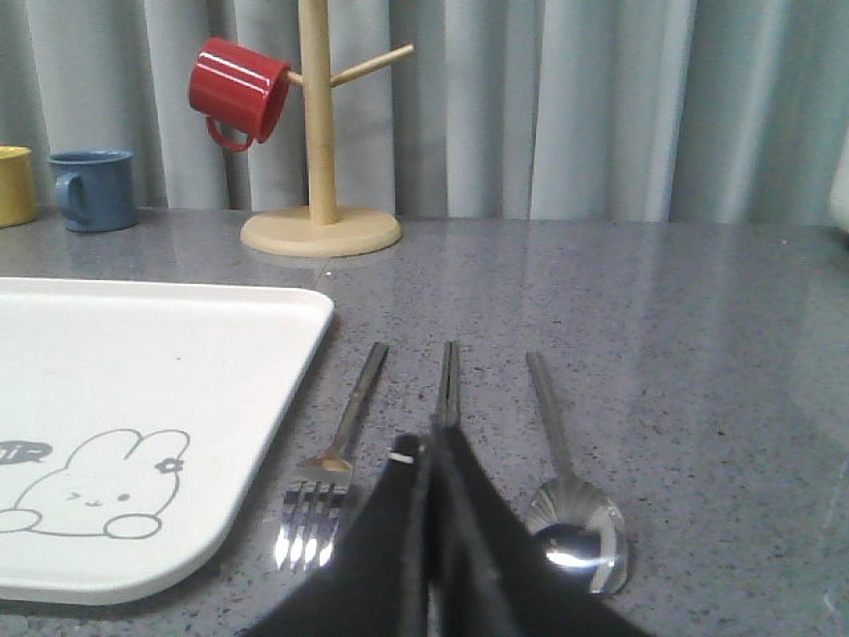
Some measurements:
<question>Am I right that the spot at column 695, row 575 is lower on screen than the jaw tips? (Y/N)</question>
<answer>Y</answer>
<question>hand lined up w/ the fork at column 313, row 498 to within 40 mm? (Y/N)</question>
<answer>N</answer>
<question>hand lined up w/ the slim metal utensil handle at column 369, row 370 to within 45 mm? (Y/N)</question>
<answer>N</answer>
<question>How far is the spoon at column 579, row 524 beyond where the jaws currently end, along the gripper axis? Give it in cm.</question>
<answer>approximately 10.8 cm</answer>
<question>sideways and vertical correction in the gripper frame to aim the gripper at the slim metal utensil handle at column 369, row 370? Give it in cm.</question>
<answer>left 3.3 cm, down 9.2 cm</answer>
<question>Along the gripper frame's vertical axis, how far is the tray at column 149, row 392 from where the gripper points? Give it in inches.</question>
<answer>down 3.6 in</answer>
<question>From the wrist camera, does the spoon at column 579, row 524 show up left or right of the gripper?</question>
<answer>right</answer>
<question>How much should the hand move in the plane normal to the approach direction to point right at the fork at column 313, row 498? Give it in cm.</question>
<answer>left 4.6 cm, down 9.4 cm</answer>
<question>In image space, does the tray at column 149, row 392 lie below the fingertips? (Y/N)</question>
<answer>N</answer>
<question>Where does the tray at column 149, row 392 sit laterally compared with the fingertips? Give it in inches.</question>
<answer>left 5.7 in</answer>
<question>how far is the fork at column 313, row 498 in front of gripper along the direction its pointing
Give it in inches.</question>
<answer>approximately 4.7 in</answer>
